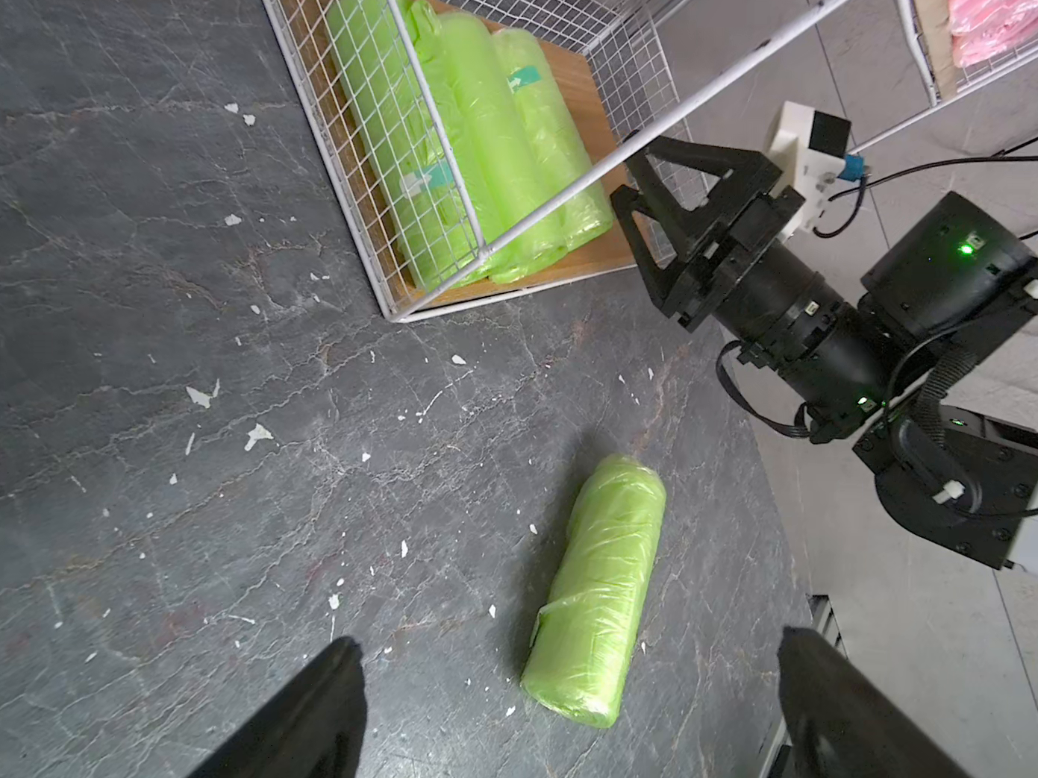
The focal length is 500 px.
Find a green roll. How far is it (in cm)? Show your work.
Pixel: (589, 619)
Endpoints: (555, 577), (643, 600)
Span in the image = √((643 − 555)² + (600 − 577)²) = 91 px
Actual span ≈ 5.1 cm
Distance = focal length × actual span ÷ span in the image = 500 × 5.1 ÷ 91 = 28.0 cm
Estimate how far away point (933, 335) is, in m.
0.252
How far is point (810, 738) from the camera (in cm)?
8.3
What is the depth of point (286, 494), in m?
0.209
